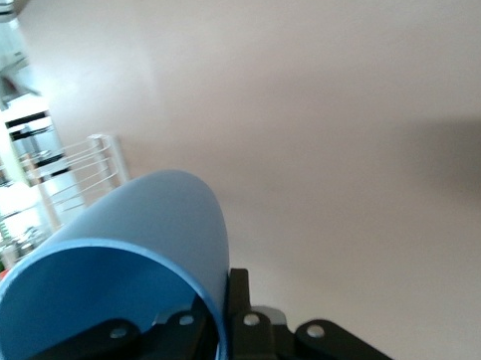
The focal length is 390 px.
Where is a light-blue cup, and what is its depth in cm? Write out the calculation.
Position in the image: (146, 250)
Endpoints: (21, 262), (226, 282)
Span in the image = √((226 - 21)² + (282 - 262)²) = 206 px
Physical span ≈ 6.7 cm
Distance = focal length × physical span / span in the image = 390 × 6.7 / 206 = 12.7 cm
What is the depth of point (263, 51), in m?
0.446
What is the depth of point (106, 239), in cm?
12.0
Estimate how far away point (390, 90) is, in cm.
34.5
